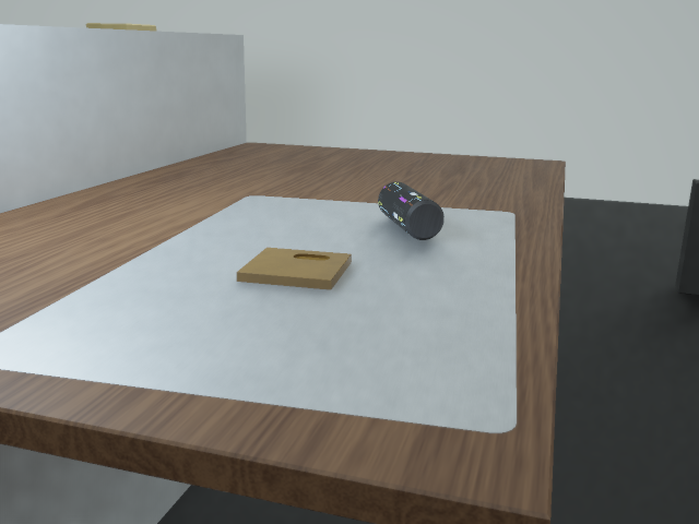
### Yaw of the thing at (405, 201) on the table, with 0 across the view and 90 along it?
76°

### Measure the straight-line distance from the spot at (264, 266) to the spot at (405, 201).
24.4 cm

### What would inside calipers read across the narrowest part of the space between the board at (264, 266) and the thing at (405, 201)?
11.8 cm

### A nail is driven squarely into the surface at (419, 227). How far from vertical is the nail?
90°

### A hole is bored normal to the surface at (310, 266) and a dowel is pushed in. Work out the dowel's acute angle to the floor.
90°

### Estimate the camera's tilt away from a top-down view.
73°

